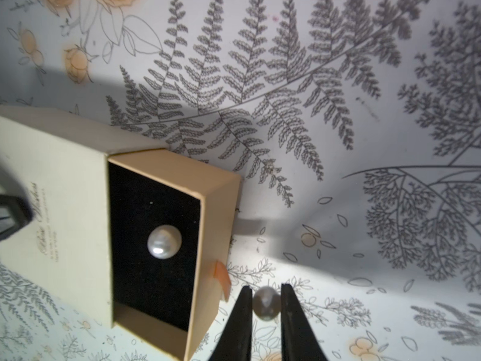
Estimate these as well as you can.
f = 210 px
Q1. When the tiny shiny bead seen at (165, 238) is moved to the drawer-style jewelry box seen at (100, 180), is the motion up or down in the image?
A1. up

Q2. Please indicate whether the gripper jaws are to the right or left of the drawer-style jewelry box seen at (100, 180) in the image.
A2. right

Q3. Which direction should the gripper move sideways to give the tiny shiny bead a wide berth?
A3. right

